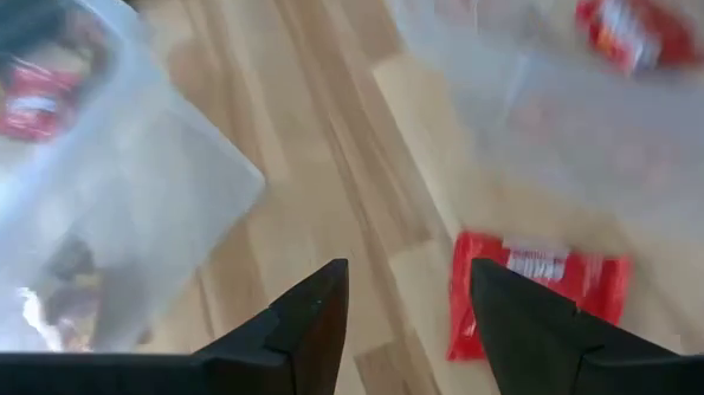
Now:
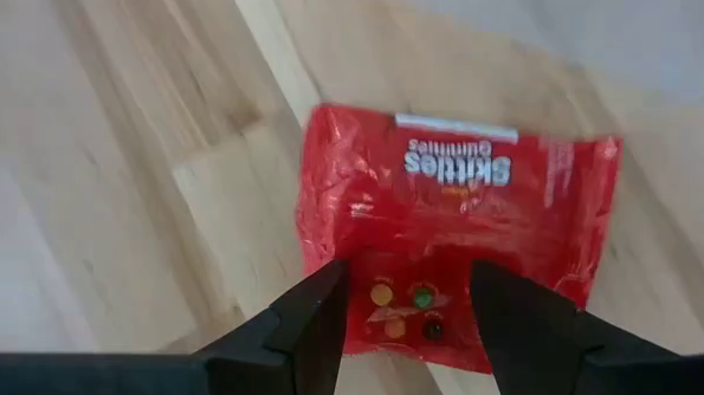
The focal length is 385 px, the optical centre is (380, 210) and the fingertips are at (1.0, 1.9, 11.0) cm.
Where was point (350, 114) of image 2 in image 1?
[479, 237]
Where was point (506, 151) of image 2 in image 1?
[562, 263]
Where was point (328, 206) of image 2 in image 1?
[467, 283]
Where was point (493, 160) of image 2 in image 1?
[555, 266]
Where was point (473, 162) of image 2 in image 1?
[544, 266]
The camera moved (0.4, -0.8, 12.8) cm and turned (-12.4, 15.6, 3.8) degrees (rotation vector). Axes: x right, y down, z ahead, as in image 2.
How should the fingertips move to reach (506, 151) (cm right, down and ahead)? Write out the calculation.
Same point in image 1: (562, 263)
Lens distortion: small
Without the rotation = (562, 263) rotated by (12.4, -15.6, -3.8) degrees = (445, 170)
Parallax in x = 445 − 506 = -61 px
Pixels from centre = 445 − 380 = 65 px
Depth = (focal length × move right − pixels from centre × move ahead) / parallax = (385 × 0.4 − 65 × 12.8) / (-61) = (154 − 832) / (-61) = -678 / (-61) = 11.1 cm
Right of the camera = (x − centre x) × depth / focal length = (506 − 380) × 11.1 / 385 = 3.6 cm
Down from the camera = (y − centre y) × depth / focal length = (151 − 210) × 11.1 / 385 = -1.7 cm
From the fingertips = (right, down, depth) − fingertips = (3.6, -1.7, 11.1) − (1.0, 1.9, 11.0) = (2.6, -3.6, 0.1) cm
Would the fingertips close on that exact spot? no
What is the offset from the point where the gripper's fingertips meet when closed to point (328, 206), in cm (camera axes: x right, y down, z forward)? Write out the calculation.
Same point in image 1: (467, 283)
Lens distortion: small
Without the rotation = (467, 283) rotated by (12.4, -15.6, -3.8) degrees = (362, 195)
Parallax in x = 362 − 328 = 34 px
Pixels from centre = 362 − 380 = -18 px
Depth = (focal length × move right − pixels from centre × move ahead) / parallax = (385 × 0.4 − (-18) × 12.8) / 34 = (154 − (-230.4)) / 34 = 384.4 / 34 = 11.3 cm
Right of the camera = (x − centre x) × depth / focal length = (328 − 380) × 11.3 / 385 = -1.5 cm
Down from the camera = (y − centre y) × depth / focal length = (206 − 210) × 11.3 / 385 = -0.1 cm
From the fingertips = (right, down, depth) − fingertips = (-1.5, -0.1, 11.3) − (1.0, 1.9, 11.0) = (-2.5, -2.0, 0.3) cm
Would the fingertips close on that exact spot? maybe
